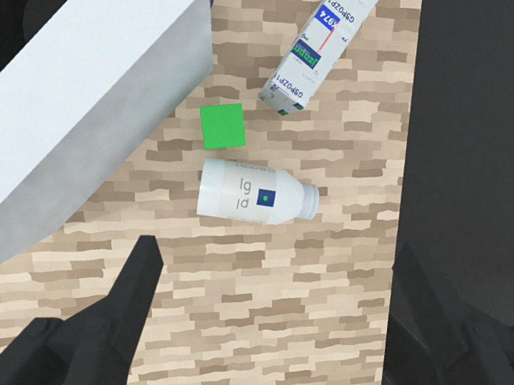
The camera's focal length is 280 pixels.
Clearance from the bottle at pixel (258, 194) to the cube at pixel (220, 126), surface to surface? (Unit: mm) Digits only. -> 6
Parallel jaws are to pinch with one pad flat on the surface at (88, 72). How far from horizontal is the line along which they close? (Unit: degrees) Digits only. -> 90
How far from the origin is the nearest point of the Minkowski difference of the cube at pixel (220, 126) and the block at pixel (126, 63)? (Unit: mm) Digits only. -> 16
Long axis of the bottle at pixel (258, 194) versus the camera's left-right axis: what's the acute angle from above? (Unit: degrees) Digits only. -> 10
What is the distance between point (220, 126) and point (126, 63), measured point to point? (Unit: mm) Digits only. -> 108
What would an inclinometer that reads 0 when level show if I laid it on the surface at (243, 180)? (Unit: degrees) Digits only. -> 31
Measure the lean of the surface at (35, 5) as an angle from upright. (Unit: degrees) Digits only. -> 90
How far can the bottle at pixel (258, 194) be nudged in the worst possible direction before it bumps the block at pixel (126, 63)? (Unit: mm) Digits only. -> 44
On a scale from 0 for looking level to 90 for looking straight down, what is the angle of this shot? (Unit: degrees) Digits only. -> 76
